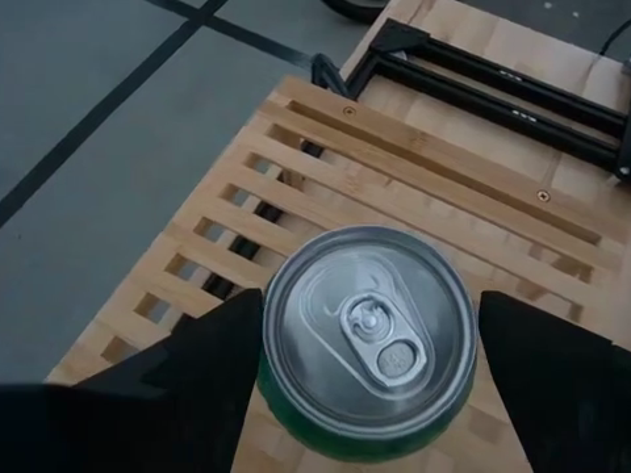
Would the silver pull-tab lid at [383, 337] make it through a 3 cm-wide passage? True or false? True
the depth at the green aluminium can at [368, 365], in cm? 10.0
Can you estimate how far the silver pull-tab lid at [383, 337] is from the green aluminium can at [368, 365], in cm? 0.8
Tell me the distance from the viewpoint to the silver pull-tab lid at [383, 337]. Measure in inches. 4.1
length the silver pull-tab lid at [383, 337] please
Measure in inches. 1.0
